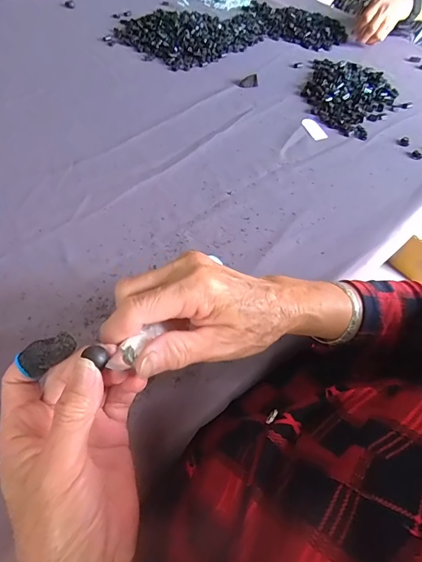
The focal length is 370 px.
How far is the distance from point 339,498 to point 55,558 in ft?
0.45

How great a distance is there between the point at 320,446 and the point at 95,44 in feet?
2.59

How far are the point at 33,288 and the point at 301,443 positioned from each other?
30.1cm

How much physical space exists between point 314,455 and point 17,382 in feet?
0.64

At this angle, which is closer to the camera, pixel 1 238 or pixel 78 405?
pixel 78 405

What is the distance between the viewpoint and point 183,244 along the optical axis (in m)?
0.44

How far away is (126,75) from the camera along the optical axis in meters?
0.66

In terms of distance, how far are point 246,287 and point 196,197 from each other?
26.7 centimetres

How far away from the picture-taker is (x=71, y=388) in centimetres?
20.8

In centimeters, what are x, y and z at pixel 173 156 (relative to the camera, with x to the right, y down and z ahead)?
(-5.2, -17.8, 51.8)

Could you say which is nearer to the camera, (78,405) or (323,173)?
(78,405)

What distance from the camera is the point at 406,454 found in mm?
203

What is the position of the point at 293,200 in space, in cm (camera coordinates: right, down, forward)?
(11.2, -11.0, 49.4)

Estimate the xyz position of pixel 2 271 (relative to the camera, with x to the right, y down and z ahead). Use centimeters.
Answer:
(-22.4, -1.1, 40.3)

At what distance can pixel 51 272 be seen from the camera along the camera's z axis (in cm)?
40.7

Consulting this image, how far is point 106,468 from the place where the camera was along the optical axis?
0.23 meters

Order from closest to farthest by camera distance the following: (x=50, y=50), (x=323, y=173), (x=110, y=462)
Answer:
1. (x=110, y=462)
2. (x=323, y=173)
3. (x=50, y=50)

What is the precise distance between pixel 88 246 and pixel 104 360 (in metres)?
0.24

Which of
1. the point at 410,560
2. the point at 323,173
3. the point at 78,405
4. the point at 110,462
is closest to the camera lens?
the point at 410,560

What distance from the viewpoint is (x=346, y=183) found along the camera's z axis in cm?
52.3

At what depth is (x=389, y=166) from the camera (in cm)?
55.6

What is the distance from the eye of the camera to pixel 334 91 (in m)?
0.63

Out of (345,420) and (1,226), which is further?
(1,226)
